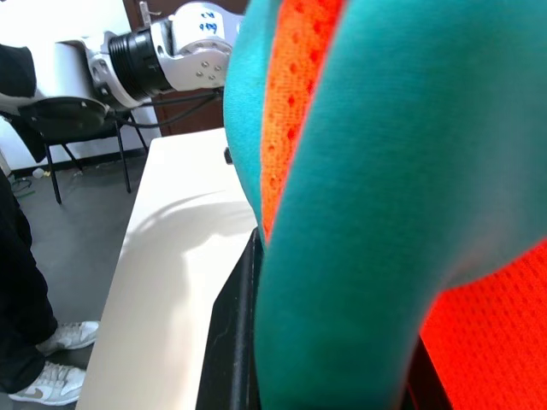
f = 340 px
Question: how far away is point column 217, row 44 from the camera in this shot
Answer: That's 0.269 m.

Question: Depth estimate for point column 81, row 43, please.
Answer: Roughly 0.286 m.

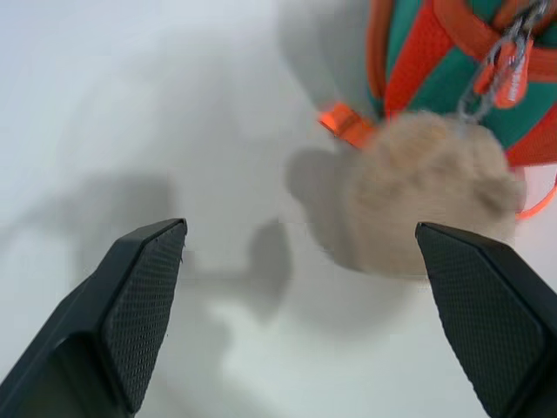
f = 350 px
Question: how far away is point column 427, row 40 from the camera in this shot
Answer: That's 0.137 m.

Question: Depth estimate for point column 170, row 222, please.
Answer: Roughly 0.097 m.

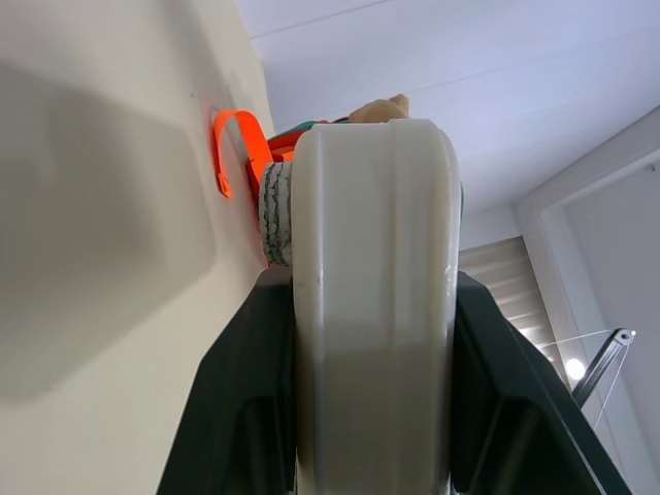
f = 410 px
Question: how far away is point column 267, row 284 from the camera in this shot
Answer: That's 0.078 m.

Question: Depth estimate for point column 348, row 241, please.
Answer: Roughly 0.065 m.

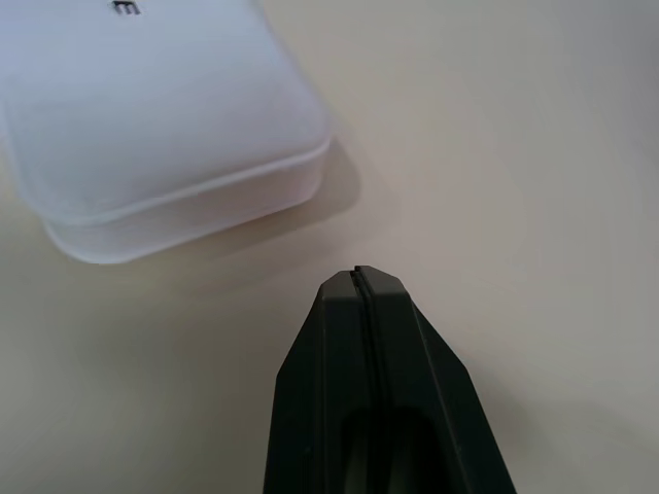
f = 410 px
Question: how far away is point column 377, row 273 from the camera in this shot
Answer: That's 0.086 m.

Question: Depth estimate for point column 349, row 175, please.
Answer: Roughly 0.136 m.

